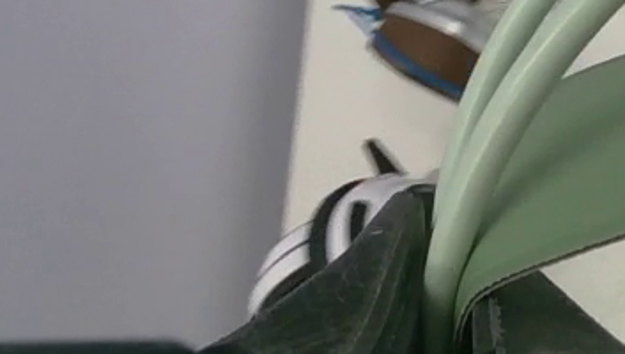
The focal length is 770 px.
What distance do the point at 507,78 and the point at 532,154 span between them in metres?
0.014

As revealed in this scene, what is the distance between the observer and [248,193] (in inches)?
23.94

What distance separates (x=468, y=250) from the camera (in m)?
0.102

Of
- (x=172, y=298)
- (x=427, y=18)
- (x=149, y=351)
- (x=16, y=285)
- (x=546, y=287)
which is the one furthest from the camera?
(x=172, y=298)

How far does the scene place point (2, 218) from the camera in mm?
504

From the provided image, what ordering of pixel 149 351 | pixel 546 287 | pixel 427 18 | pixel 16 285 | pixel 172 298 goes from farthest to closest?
1. pixel 172 298
2. pixel 16 285
3. pixel 427 18
4. pixel 546 287
5. pixel 149 351

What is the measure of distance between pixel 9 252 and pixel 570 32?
46.1cm

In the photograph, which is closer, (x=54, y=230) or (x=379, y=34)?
(x=379, y=34)

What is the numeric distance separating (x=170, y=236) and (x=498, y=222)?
1.576ft

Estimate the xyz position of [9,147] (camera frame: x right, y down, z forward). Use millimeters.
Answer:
(-178, -19, 510)

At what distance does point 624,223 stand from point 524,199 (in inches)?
0.58

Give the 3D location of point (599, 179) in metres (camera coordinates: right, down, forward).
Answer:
(0.039, 0.001, 0.101)

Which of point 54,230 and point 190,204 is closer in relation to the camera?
point 54,230

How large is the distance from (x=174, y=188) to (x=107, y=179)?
0.048m

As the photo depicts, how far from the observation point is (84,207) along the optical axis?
0.533 metres

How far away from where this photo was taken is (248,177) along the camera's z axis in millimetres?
610

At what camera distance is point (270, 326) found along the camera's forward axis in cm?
8.8

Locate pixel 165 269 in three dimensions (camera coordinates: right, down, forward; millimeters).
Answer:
(-96, 63, 563)

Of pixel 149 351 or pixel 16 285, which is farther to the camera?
pixel 16 285

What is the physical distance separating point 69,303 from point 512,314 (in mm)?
472

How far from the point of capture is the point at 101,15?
0.552 meters

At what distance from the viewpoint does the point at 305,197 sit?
1.868 ft

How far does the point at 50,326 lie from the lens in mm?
515
